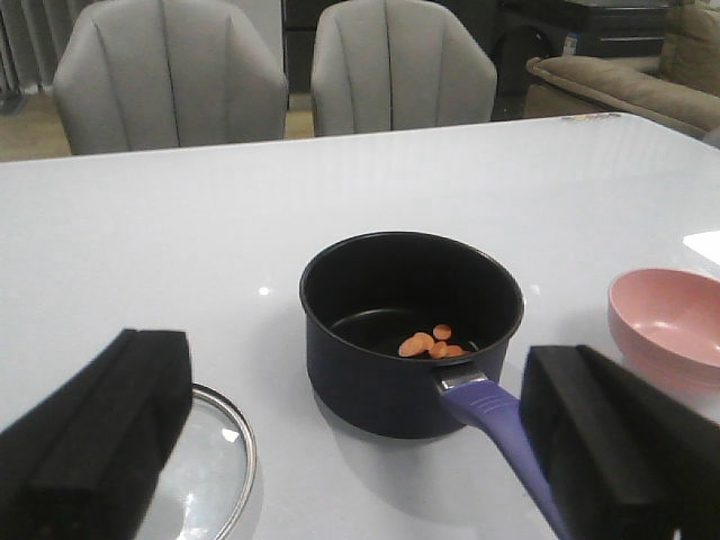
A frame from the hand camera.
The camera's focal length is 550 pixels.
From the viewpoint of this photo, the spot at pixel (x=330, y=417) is 16.4 inches away.
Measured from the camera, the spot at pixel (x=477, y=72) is 52.5 inches away.
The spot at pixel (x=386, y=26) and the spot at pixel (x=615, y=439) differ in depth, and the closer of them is the spot at pixel (x=615, y=439).
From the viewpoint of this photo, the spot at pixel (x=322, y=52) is 49.2 inches away.
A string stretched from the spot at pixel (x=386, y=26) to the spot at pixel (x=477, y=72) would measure 9.8 inches.
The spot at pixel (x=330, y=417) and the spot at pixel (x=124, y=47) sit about 41.3 inches from each other.
